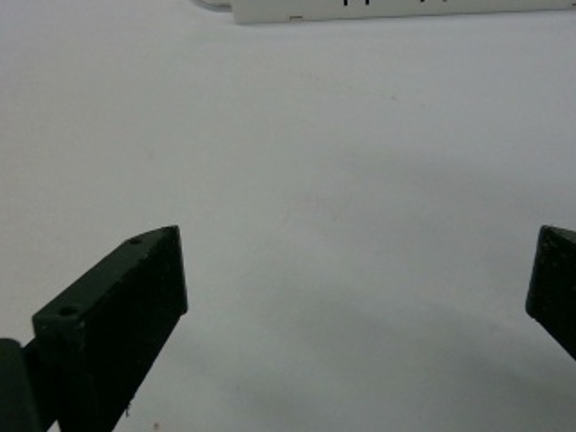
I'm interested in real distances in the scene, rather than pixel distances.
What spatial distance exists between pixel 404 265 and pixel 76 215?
0.137 m

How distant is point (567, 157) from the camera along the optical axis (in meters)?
0.146

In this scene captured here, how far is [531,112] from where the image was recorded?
16.4 centimetres

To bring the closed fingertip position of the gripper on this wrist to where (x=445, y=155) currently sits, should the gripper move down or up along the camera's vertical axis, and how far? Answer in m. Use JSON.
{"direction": "up", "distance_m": 0.031}

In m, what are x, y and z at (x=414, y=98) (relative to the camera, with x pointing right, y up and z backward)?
(0.060, 0.056, -0.181)

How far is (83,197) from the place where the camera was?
17.8cm

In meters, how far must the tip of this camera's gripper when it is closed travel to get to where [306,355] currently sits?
0.040

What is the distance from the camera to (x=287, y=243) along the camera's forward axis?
14.6 centimetres

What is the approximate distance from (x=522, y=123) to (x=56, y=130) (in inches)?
8.89

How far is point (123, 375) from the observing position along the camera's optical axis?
0.229 feet

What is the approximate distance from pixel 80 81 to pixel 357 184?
180 mm

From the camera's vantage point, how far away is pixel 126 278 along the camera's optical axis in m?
0.072

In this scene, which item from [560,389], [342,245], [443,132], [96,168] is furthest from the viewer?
[96,168]

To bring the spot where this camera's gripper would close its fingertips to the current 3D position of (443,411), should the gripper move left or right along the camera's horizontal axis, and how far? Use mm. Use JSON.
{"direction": "right", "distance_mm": 25}

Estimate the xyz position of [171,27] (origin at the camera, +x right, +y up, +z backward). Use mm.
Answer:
(-74, 121, -257)

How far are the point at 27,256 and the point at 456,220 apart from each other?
0.167 m

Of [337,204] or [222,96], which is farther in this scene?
[222,96]

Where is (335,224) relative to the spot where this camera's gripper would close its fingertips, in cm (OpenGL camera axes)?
(0.0, 0.3, -3.6)

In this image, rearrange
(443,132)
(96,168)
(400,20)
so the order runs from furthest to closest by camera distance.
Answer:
(400,20)
(96,168)
(443,132)

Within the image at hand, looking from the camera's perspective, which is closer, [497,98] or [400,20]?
[497,98]

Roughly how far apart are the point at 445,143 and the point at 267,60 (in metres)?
0.112

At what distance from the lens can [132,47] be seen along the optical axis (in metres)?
0.250

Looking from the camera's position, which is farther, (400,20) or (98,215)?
(400,20)

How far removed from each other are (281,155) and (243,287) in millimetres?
63

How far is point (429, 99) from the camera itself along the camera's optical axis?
179mm

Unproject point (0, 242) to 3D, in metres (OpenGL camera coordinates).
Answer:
(-0.118, -0.011, -0.171)

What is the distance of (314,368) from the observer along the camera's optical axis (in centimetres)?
11.8
